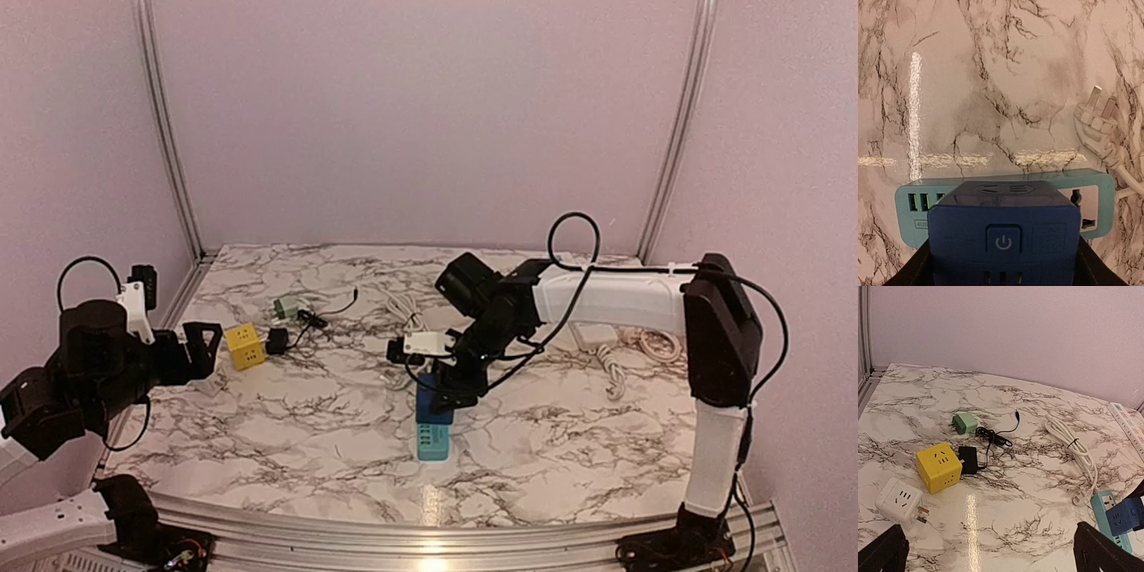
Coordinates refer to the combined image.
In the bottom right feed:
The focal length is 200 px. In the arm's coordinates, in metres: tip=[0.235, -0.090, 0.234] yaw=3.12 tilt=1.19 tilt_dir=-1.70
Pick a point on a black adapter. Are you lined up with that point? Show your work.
Black adapter: at (968, 460)
Where the gripper would land, going straight down: (954, 568)
Gap right in the picture ~ 0.011 m
Gap up in the picture ~ 0.193 m
Picture right, in the arm's axes = (cos(yaw), sin(yaw)) = (cos(3.12), sin(3.12)) = (-1.000, 0.022)
Picture up, in the arm's axes = (-sin(yaw), cos(yaw)) = (-0.022, -1.000)
Move = gap right * picture right + gap up * picture up = 0.011 * (-1.000, 0.022) + 0.193 * (-0.022, -1.000) = (-0.015, -0.193) m
New position = tip + move = (0.235, -0.090) + (-0.015, -0.193) = (0.220, -0.283) m
Length of the move = sqrt((-0.015)**2 + (-0.193)**2) = 0.194 m
Lined up (within 0.02 m)? 0.194 >= 0.02, so no
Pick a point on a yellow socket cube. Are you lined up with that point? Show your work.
Yellow socket cube: at (938, 466)
Where the gripper would land, going straight down: (954, 568)
Gap right in the picture ~ -0.040 m
Gap up in the picture ~ 0.148 m
Picture right, in the arm's axes = (cos(yaw), sin(yaw)) = (cos(3.12), sin(3.12)) = (-1.000, 0.022)
Picture up, in the arm's axes = (-sin(yaw), cos(yaw)) = (-0.022, -1.000)
Move = gap right * picture right + gap up * picture up = -0.040 * (-1.000, 0.022) + 0.148 * (-0.022, -1.000) = (0.037, -0.149) m
New position = tip + move = (0.235, -0.090) + (0.037, -0.149) = (0.272, -0.239) m
Length of the move = sqrt(0.037**2 + (-0.149)**2) = 0.154 m
Lined up (within 0.02 m)? 0.154 >= 0.02, so no
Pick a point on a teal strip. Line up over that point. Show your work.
Teal strip: at (1102, 505)
Where the gripper would land, going straight down: (954, 568)
Gap right in the picture ~ 0.296 m
Gap up in the picture ~ 0.107 m
Picture right, in the arm's axes = (cos(yaw), sin(yaw)) = (cos(3.12), sin(3.12)) = (-1.000, 0.022)
Picture up, in the arm's axes = (-sin(yaw), cos(yaw)) = (-0.022, -1.000)
Move = gap right * picture right + gap up * picture up = 0.296 * (-1.000, 0.022) + 0.107 * (-0.022, -1.000) = (-0.298, -0.100) m
New position = tip + move = (0.235, -0.090) + (-0.298, -0.100) = (-0.063, -0.190) m
Length of the move = sqrt((-0.298)**2 + (-0.100)**2) = 0.314 m
Lined up before moving (within 0.02 m)? 0.314 >= 0.02, so no
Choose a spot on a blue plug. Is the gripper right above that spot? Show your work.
Blue plug: at (1128, 515)
Where the gripper would land, going straight down: (954, 568)
Gap right in the picture ~ 0.315 m
Gap up in the picture ~ 0.062 m
Picture right, in the arm's axes = (cos(yaw), sin(yaw)) = (cos(3.12), sin(3.12)) = (-1.000, 0.022)
Picture up, in the arm's axes = (-sin(yaw), cos(yaw)) = (-0.022, -1.000)
Move = gap right * picture right + gap up * picture up = 0.315 * (-1.000, 0.022) + 0.062 * (-0.022, -1.000) = (-0.316, -0.055) m
New position = tip + move = (0.235, -0.090) + (-0.316, -0.055) = (-0.081, -0.145) m
Length of the move = sqrt((-0.316)**2 + (-0.055)**2) = 0.321 m
Lined up (within 0.02 m)? 0.321 >= 0.02, so no
